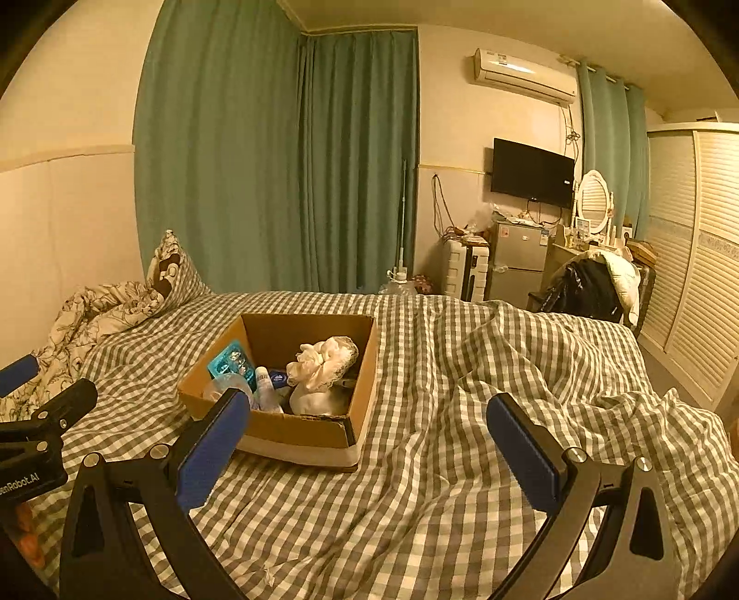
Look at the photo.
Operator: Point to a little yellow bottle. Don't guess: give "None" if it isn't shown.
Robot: None
Operator: The surface at (413, 94) and the teal packet: which of them is farther from the lens? Don't guess: give "None" if it isn't shown.
Robot: surface at (413, 94)
Operator: How far is the surface at (193, 135) from me, looking through this camera in centimetres? Leave out the unit.
Robot: 86.4
Operator: At which pixel can you see a white bottle, and how far away, in centimetres? Don't guess: give "None" if it isn't shown.
Robot: (264, 385), 37.5 centimetres
